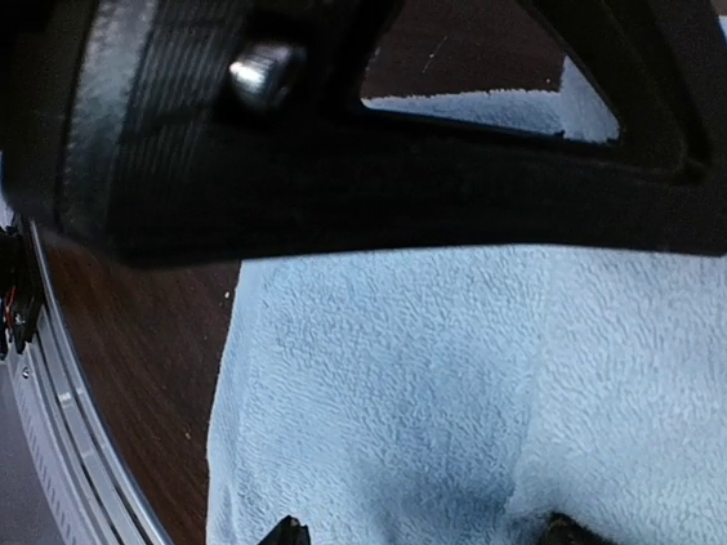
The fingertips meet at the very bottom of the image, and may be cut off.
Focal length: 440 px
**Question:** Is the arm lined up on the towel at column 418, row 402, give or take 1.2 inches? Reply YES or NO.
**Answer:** YES

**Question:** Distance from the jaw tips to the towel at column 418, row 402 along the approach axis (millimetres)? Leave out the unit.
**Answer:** 29

